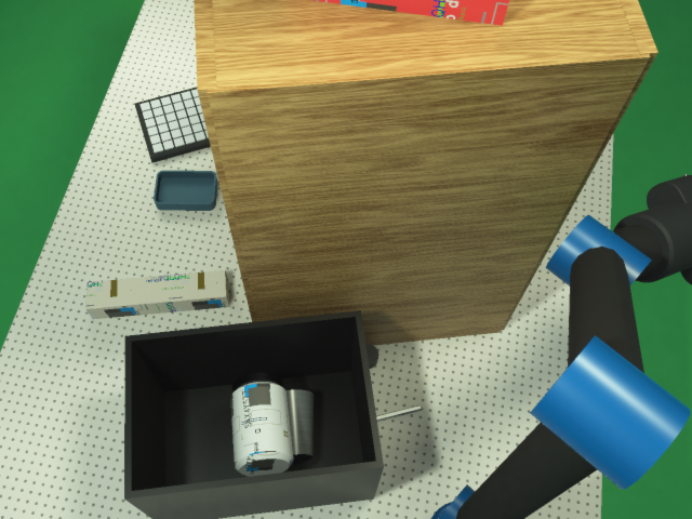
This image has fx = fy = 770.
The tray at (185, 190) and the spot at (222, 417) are 40.5 centimeters apart.
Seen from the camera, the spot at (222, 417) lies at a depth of 113.7 centimeters.
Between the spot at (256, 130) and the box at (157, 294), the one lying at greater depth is the box at (157, 294).
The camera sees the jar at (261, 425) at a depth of 98.4 centimeters.
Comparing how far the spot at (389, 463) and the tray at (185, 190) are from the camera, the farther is the tray at (185, 190).
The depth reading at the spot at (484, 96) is 66.6 centimeters.
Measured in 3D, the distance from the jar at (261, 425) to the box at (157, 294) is 31.3 centimeters.
